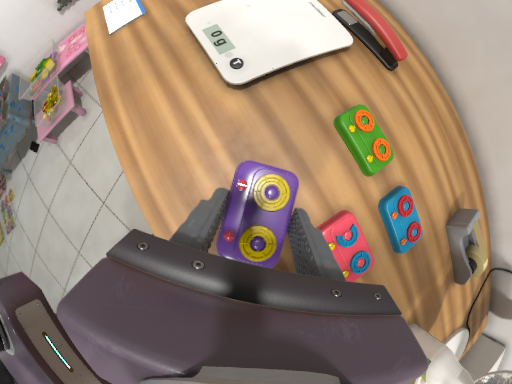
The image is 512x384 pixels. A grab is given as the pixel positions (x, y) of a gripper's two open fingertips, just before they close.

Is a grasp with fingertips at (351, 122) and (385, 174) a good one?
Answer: No

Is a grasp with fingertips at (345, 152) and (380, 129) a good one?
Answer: Yes

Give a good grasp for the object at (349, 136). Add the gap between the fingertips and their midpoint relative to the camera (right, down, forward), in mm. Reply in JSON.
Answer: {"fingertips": [[341, 154], [382, 126]], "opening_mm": 87, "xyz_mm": [146, -71, 252]}

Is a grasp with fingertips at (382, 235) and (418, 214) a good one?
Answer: Yes

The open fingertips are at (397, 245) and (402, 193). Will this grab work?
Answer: No

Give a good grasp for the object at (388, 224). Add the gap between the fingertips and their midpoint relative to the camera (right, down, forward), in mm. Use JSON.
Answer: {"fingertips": [[378, 228], [420, 214]], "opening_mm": 90, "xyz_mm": [211, 43, 253]}

